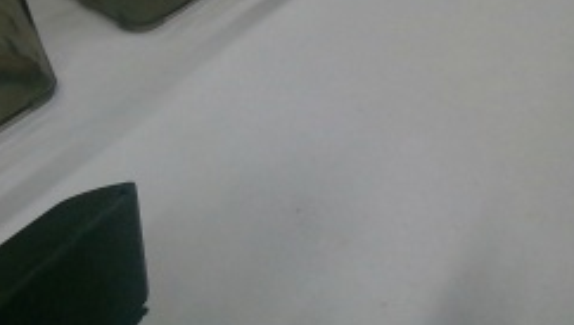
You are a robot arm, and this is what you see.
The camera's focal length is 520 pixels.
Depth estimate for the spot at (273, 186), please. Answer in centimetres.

16.9 cm

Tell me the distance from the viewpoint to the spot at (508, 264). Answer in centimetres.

15.1 cm

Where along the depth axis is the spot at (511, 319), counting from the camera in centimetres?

14.0 cm

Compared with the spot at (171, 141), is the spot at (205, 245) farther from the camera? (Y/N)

N

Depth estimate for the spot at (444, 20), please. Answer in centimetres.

23.1 cm

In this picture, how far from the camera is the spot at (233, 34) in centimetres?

21.7 cm

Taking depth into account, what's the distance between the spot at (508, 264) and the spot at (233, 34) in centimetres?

14.0 cm

